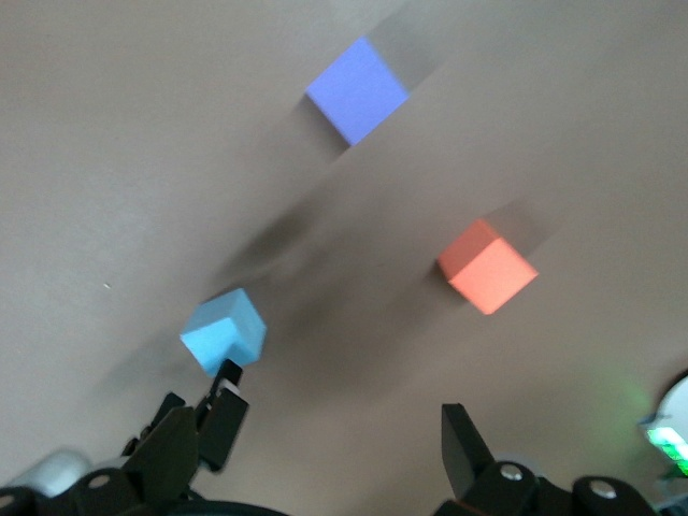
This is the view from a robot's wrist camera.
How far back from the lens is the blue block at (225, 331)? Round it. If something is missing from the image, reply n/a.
around 40 centimeters

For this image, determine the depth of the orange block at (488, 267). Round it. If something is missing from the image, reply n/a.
around 40 centimeters

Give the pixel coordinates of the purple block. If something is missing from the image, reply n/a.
(356, 89)

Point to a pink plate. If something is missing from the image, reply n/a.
n/a

